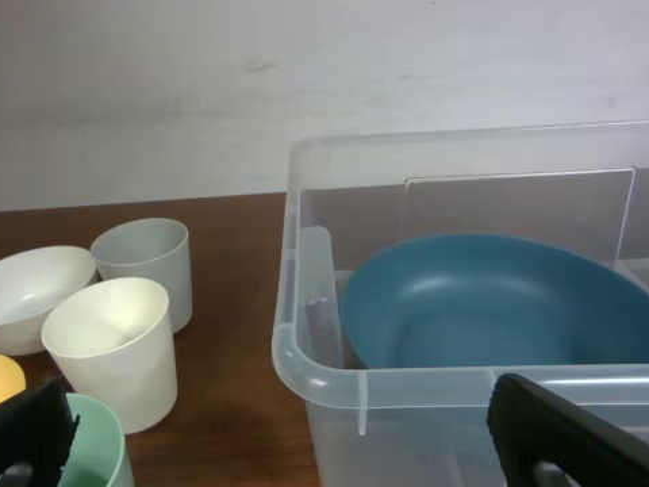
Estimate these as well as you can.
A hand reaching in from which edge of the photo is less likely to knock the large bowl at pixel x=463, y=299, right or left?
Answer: left
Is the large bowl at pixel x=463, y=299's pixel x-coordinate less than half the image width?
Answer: no
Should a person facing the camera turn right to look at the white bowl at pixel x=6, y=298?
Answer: yes
